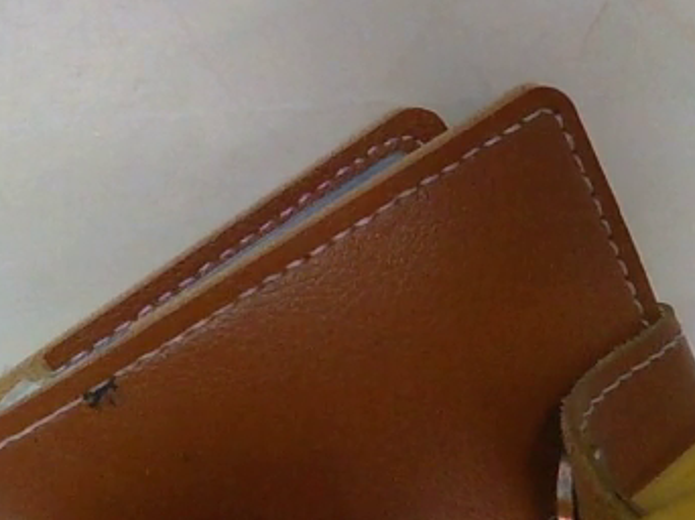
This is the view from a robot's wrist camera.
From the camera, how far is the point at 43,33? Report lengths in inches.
3.5 inches
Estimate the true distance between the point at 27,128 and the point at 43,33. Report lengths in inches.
0.4 inches
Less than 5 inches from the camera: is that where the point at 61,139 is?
Yes
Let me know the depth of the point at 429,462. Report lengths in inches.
3.7 inches
